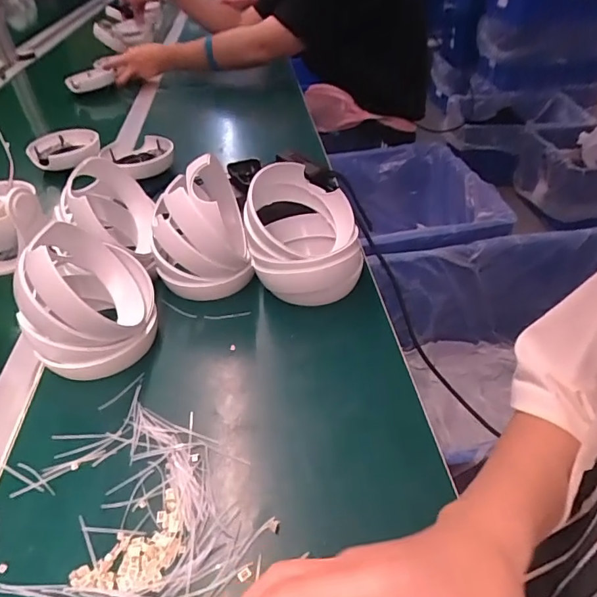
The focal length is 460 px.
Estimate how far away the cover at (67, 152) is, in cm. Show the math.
Edge pixels: (26, 154), (100, 141)
Real span: about 12.9 cm
Span in pixels = sqrt((100 - 26)^2 + (154 - 141)^2) = 75 px
Distance from the camera = focal length * real span / span in pixels = 460 * 12.9 / 75 = 79.1 cm
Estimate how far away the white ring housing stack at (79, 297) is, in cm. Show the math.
Edge pixels: (72, 223), (72, 379)
Real span: about 14.6 cm
Span in pixels = 379 - 223 = 156 px
Distance from the camera = focal length * real span / span in pixels = 460 * 14.6 / 156 = 43.1 cm
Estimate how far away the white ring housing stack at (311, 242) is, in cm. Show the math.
Edge pixels: (303, 164), (303, 306)
Real span: about 15.4 cm
Span in pixels = 306 - 164 = 142 px
Distance from the camera = focal length * real span / span in pixels = 460 * 15.4 / 142 = 49.9 cm
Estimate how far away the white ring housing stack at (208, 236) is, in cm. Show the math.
Edge pixels: (193, 160), (225, 297)
Real span: about 15.4 cm
Span in pixels = sqrt((225 - 193)^2 + (297 - 160)^2) = 141 px
Distance from the camera = focal length * real span / span in pixels = 460 * 15.4 / 141 = 50.2 cm
